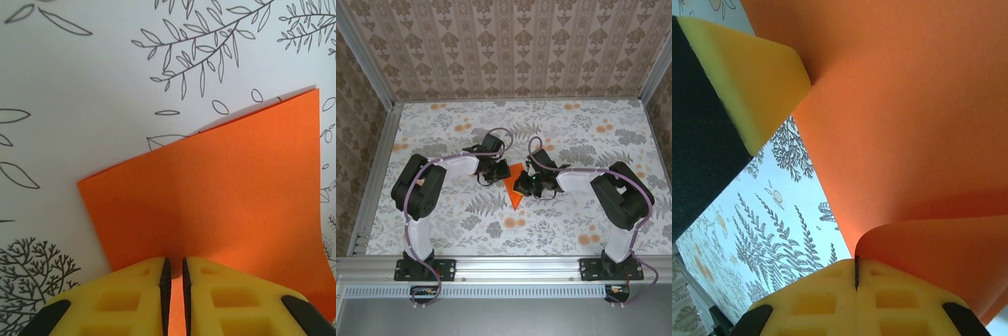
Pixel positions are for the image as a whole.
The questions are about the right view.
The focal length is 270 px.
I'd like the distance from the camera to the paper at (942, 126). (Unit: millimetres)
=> 71 millimetres
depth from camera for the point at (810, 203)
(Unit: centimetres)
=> 13.2 centimetres
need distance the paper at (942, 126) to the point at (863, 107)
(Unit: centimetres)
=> 2.7 centimetres
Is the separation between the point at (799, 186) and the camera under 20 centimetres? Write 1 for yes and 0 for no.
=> 1
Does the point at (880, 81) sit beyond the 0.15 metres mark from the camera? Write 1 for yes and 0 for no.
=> 0
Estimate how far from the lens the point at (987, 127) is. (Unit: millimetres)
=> 63 millimetres
